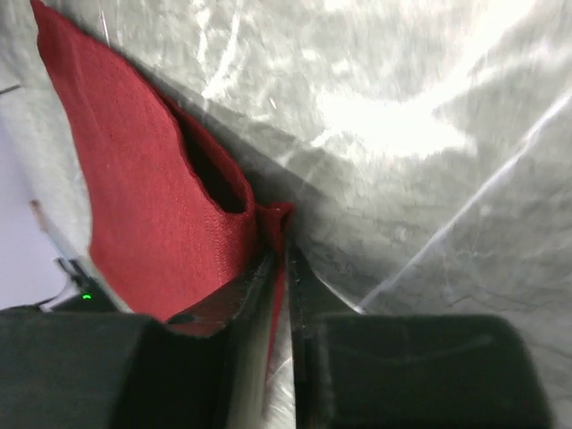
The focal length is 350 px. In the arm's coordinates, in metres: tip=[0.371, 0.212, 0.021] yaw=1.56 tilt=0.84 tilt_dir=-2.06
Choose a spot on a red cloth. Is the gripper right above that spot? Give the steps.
Red cloth: pixel (180, 221)
Going straight down, the gripper lands at: (280, 256)
Gap right in the picture: about -0.082 m
Gap up in the picture: about -0.016 m (as if seen from straight overhead; perspective puts the point's pixel above the landing spot)
Picture right, in the arm's axes = (cos(yaw), sin(yaw)) = (cos(1.56), sin(1.56)) = (0.011, 1.000)
Picture up, in the arm's axes = (-sin(yaw), cos(yaw)) = (-1.000, 0.011)
Move = gap right * picture right + gap up * picture up = -0.082 * (0.011, 1.000) + (-0.016) * (-1.000, 0.011) = (0.015, -0.082) m
Target = tip + move = (0.371, 0.212) + (0.015, -0.082) = (0.386, 0.130) m
Length of the move = sqrt(0.015^2 + (-0.082)^2) = 0.083 m
Lined up (within 0.02 m)? 0.083 >= 0.02, so no
